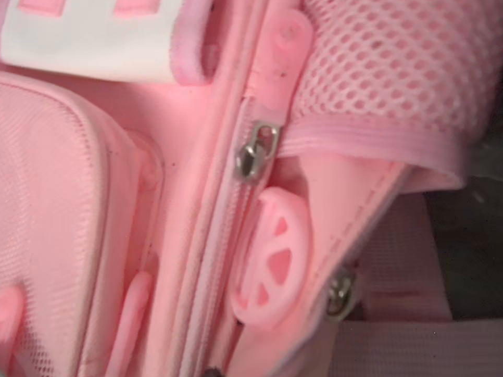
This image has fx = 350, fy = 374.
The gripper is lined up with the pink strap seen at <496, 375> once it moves 83 mm to the right and 21 mm down.
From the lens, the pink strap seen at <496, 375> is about 110 mm away.
